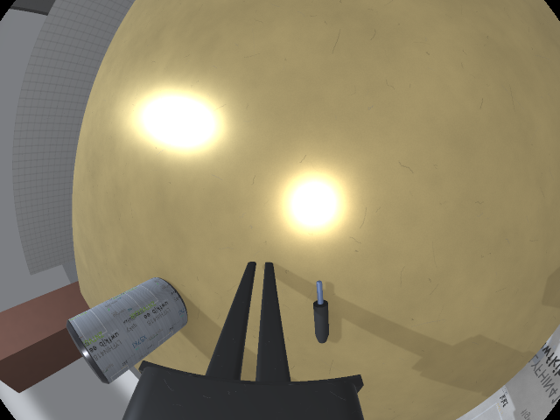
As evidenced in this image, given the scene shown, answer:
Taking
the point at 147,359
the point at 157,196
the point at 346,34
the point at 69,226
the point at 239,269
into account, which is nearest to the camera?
the point at 346,34

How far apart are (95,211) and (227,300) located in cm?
27.3

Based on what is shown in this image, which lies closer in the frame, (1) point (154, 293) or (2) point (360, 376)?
(2) point (360, 376)

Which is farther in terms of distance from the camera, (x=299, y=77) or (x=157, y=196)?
(x=157, y=196)

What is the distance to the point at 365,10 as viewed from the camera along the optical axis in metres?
0.095

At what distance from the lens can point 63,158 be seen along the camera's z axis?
32.5 cm

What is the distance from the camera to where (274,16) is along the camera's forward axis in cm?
11.7

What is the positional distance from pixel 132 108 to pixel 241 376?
0.338 metres

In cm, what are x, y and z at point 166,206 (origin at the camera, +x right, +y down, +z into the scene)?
(-10.7, -0.4, 17.8)

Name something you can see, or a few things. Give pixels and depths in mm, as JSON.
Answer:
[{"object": "plug", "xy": [321, 315], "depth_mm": 131}, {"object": "can", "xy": [128, 327], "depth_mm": 124}]

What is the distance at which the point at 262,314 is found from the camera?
0.097 m

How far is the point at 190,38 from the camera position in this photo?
144 millimetres

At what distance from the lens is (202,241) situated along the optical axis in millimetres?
168

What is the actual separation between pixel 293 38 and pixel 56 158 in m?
0.610

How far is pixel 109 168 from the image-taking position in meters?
0.213

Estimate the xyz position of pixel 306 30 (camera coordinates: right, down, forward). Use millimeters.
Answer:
(19, -130, 112)

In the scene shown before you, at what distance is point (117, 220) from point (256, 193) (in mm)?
213

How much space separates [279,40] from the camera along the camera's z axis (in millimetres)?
120
